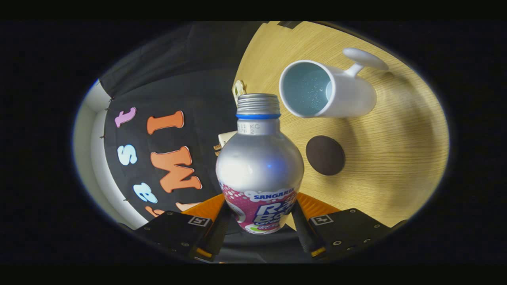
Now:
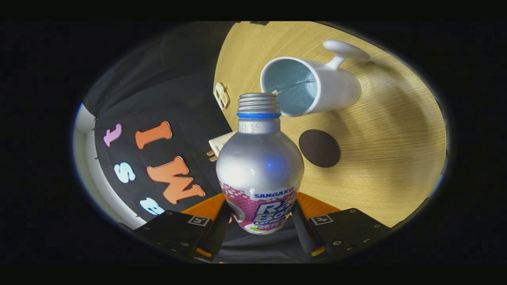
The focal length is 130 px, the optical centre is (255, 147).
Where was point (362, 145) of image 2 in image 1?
[367, 157]
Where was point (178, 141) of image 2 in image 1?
[188, 132]
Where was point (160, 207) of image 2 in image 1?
[153, 194]
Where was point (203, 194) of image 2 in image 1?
[200, 186]
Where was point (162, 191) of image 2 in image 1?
[159, 178]
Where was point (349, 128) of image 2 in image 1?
[358, 138]
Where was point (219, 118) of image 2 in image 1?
[233, 115]
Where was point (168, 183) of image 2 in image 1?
[167, 171]
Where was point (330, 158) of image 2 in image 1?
[333, 166]
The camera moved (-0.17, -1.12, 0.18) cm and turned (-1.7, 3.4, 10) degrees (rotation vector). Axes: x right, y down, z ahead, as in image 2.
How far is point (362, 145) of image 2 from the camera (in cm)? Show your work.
Same point in image 1: (367, 157)
Lens distortion: too large to triangulate
Estimated depth ≈ 12.6 cm
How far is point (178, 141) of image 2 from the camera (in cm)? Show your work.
Same point in image 1: (188, 132)
Lens distortion: too large to triangulate
Estimated depth ≈ 55.8 cm
